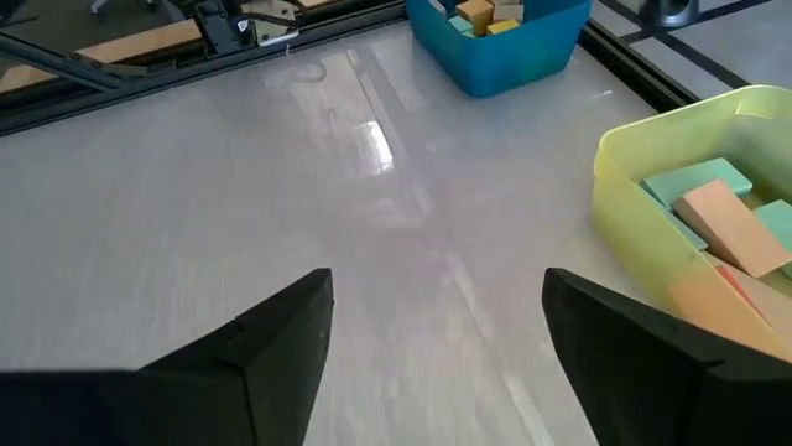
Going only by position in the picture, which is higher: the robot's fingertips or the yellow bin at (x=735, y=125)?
The yellow bin at (x=735, y=125).
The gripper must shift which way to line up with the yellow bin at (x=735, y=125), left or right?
Right.
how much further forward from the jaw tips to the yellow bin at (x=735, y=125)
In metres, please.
0.175 metres.
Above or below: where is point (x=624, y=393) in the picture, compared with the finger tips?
Below.
